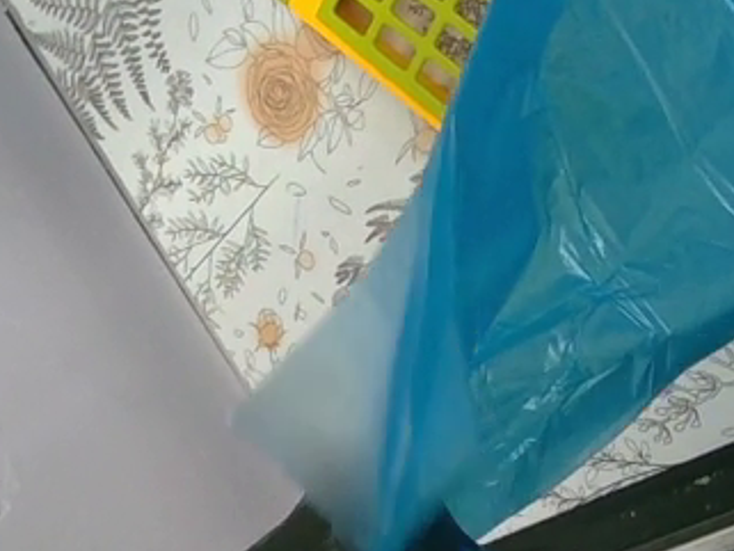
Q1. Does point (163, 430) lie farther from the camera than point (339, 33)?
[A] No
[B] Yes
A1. B

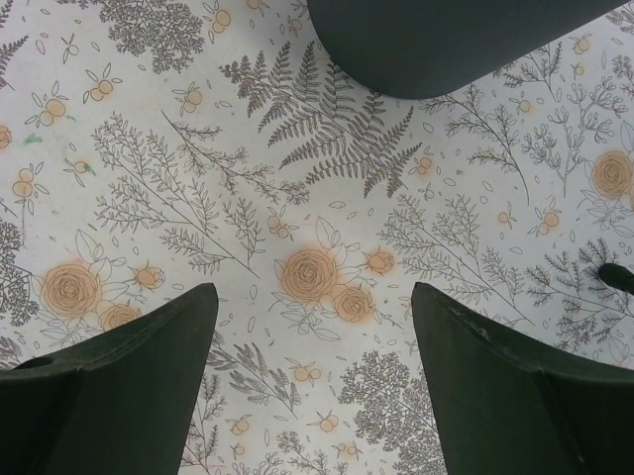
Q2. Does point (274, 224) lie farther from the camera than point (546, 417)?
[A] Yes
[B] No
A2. A

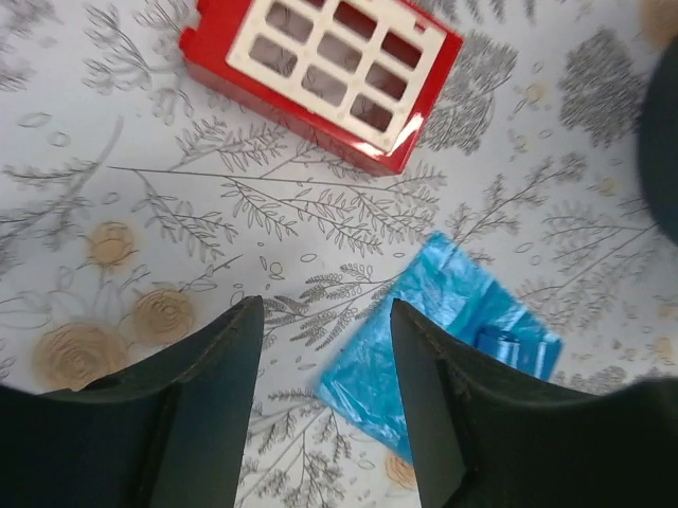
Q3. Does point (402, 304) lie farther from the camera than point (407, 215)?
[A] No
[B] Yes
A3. A

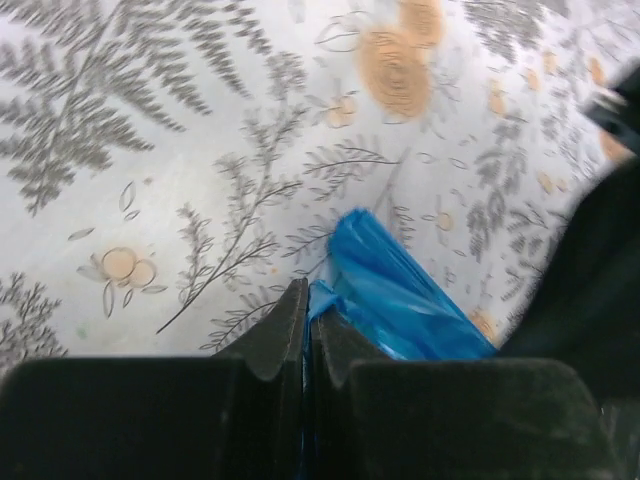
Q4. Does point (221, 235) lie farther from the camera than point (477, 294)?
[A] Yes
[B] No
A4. B

